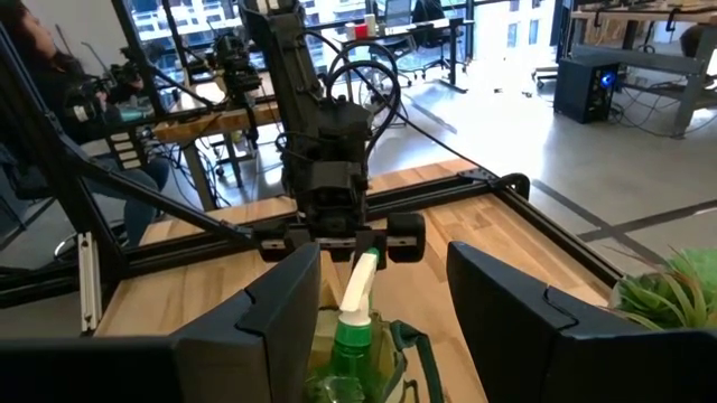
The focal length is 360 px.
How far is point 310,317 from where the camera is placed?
0.091m

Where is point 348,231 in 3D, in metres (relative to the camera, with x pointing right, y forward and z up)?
(-0.008, 0.393, -0.034)

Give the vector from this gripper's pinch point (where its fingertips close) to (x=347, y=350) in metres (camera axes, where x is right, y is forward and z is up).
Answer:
(-0.017, 0.172, -0.099)

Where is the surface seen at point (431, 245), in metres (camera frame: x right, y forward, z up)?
(0.129, 0.626, -0.080)

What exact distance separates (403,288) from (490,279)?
48.0 centimetres

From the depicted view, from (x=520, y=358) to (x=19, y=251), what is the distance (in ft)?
11.123

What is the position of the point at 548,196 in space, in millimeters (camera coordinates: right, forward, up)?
(1167, 2212, 16)

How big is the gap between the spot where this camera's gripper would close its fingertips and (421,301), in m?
0.435

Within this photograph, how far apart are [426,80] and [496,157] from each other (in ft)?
8.197

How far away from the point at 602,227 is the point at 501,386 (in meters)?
2.217

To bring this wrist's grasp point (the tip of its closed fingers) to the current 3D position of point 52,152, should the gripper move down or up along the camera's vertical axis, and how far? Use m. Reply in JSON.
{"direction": "up", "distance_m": 0.086}

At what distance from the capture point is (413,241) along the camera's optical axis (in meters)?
0.387

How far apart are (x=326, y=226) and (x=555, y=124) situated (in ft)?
10.985

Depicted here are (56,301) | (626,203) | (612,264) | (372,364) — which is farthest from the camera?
(626,203)

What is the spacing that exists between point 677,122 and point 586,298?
10.508 feet

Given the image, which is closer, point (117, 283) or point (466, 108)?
point (117, 283)

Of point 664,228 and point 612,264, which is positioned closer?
point 612,264

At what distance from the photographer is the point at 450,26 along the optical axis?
4458mm

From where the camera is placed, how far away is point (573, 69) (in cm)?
308.5

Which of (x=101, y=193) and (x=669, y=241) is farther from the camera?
(x=669, y=241)

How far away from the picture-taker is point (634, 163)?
2430 mm

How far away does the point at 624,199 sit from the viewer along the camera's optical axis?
2.092 m

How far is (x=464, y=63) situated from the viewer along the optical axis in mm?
4754

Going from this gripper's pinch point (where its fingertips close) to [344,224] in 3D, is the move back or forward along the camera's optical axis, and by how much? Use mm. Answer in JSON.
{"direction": "forward", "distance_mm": 281}

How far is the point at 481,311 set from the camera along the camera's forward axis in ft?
0.282

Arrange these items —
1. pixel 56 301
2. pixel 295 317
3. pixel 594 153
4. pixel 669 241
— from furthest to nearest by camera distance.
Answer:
1. pixel 594 153
2. pixel 669 241
3. pixel 56 301
4. pixel 295 317

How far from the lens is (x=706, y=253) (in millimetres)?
317
